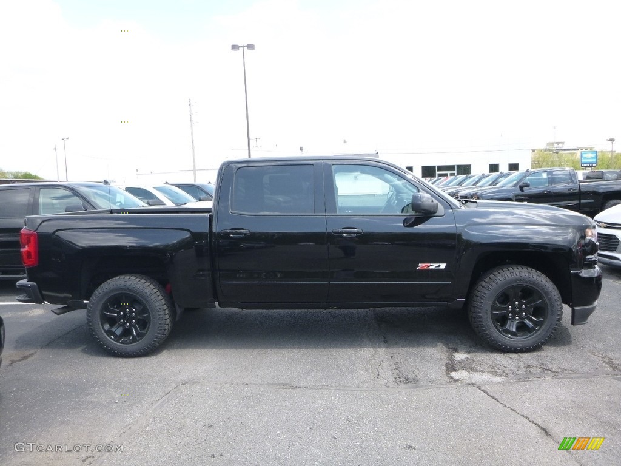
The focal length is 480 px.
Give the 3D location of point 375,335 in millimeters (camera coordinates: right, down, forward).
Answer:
(705, 1122, 5238)

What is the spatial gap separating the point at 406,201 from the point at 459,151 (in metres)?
45.4

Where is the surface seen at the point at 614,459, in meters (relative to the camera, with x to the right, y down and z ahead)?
(1.87, 1.39, 2.95)

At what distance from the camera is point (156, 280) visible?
4977 millimetres

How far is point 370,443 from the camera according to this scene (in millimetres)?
3170

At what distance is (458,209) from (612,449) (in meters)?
2.29

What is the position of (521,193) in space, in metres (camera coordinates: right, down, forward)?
(5.78, -1.09, 13.15)

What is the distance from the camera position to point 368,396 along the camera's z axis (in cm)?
382

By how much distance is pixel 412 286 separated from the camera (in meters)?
4.60

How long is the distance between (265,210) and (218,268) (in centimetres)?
73

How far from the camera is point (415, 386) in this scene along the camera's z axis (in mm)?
3984

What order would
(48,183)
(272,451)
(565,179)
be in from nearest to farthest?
(272,451) < (48,183) < (565,179)

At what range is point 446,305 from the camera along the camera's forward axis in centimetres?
469

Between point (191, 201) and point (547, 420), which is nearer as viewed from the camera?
point (547, 420)

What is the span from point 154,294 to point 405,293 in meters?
2.45

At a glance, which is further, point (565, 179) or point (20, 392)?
point (565, 179)

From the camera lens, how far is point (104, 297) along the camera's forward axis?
4.71m

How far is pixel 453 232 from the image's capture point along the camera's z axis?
4504mm

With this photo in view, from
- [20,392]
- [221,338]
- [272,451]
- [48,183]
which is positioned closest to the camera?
[272,451]

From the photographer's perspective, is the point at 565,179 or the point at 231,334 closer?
the point at 231,334

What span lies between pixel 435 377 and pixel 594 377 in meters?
1.34

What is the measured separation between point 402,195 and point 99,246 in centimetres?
301

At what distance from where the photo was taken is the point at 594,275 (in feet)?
14.8
